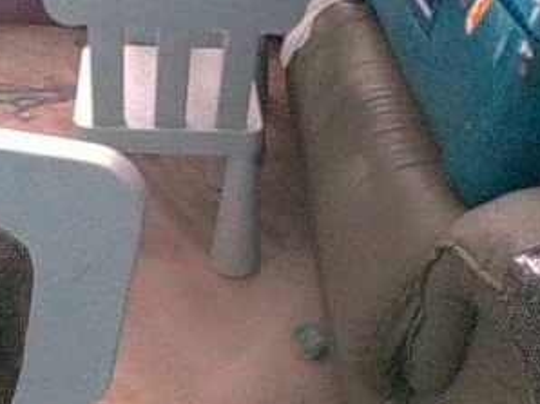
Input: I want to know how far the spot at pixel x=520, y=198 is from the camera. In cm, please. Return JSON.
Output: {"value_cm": 58.4}
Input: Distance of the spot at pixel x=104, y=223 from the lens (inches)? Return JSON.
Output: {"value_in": 16.9}
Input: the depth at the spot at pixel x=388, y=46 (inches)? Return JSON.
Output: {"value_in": 40.2}
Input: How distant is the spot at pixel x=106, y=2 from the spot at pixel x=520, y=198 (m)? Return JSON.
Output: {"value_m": 0.596}
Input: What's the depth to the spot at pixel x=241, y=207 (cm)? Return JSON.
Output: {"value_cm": 122.3}
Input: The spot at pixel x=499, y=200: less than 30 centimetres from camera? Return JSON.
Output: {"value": false}
